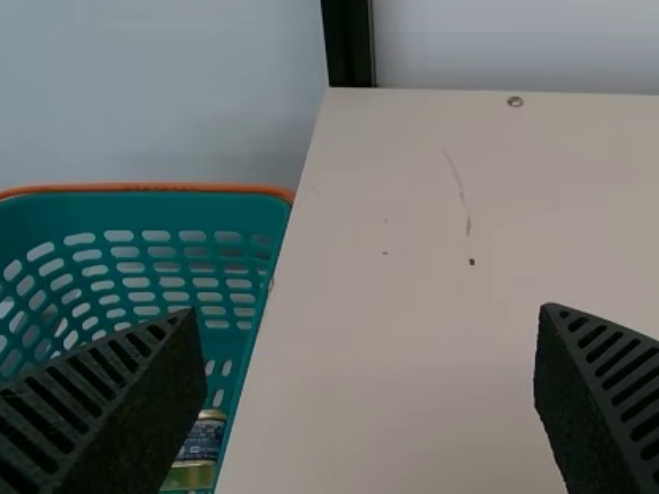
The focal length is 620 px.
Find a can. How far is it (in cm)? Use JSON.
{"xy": [197, 456], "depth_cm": 50.6}
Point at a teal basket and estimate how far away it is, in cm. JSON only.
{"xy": [53, 270], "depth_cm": 55.8}
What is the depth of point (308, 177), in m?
0.472
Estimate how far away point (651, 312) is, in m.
0.379
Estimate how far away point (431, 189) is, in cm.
46.0
